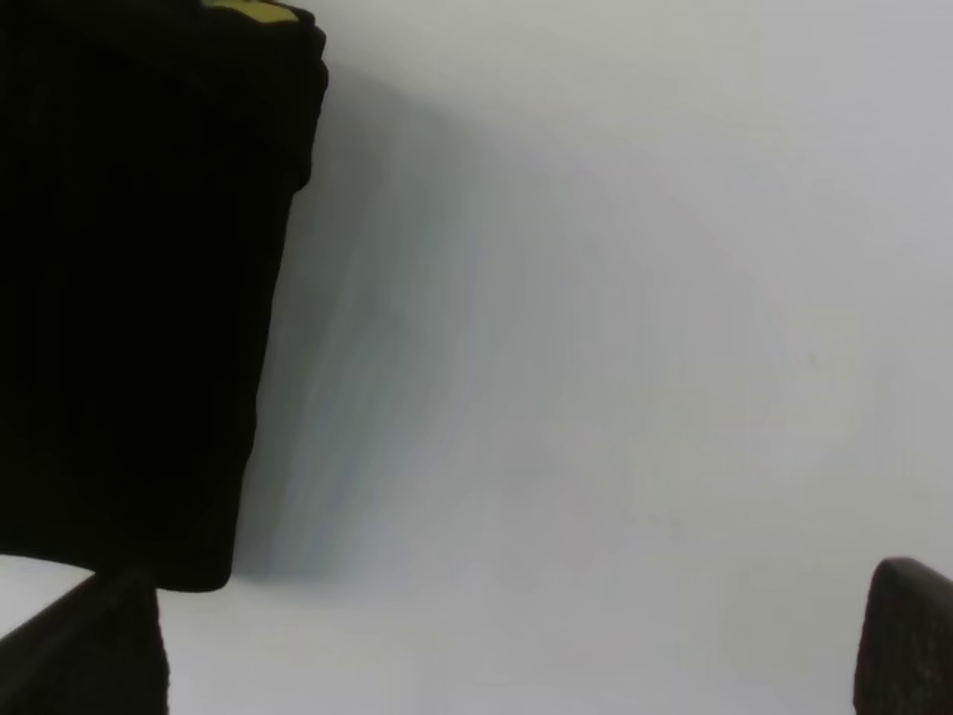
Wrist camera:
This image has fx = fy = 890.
**The black fabric located at <203, 115>: lateral and vertical shift needed to align the TCP?
A) left by 2.7 inches, down by 1.8 inches
B) right by 2.7 inches, up by 1.8 inches
C) left by 2.7 inches, up by 1.8 inches
D) right by 2.7 inches, down by 1.8 inches**
C) left by 2.7 inches, up by 1.8 inches

**Project the fingertip-to-black fabric located at <203, 115> vector onto the approach axis: how long is it?
A) 2.3 inches
B) 0.5 inches
C) 4.9 inches
D) 1.1 inches**
C) 4.9 inches

